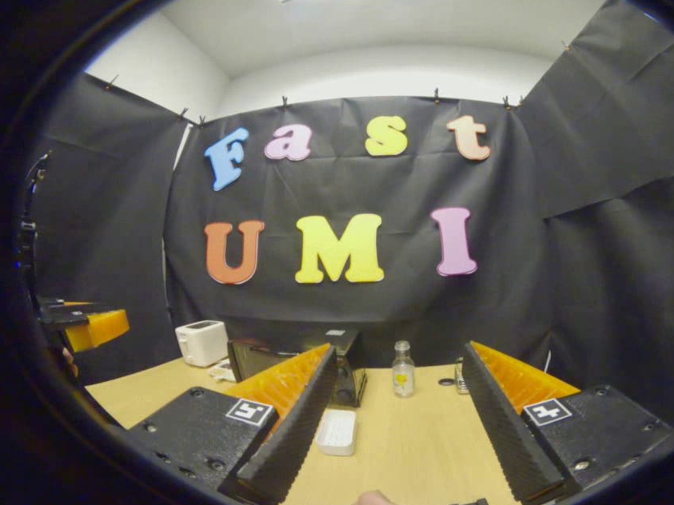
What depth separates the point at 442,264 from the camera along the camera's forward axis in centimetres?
92.5

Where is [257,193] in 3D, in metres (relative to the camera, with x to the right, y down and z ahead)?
(-0.373, -0.295, 1.114)

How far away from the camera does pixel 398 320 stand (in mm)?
938

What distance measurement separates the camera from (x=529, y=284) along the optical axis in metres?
0.802

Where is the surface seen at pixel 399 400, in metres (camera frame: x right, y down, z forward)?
(0.144, 0.466, 0.584)

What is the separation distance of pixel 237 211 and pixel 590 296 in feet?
4.777

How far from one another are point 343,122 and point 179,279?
1.173 m

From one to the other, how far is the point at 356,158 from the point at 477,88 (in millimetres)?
904

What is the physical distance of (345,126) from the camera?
1097 mm

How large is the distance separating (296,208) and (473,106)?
1.059m

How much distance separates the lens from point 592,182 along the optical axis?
1.551 ft

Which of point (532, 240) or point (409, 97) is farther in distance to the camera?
point (409, 97)

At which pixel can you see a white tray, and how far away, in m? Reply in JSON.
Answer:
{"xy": [337, 432], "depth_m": 0.431}

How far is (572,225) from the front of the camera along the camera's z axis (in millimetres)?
611

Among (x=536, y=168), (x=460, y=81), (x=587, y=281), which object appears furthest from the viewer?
(x=460, y=81)

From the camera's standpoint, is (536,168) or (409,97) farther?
(409,97)

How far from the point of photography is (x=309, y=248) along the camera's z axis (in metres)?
1.036

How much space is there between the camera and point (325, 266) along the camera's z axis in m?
1.018
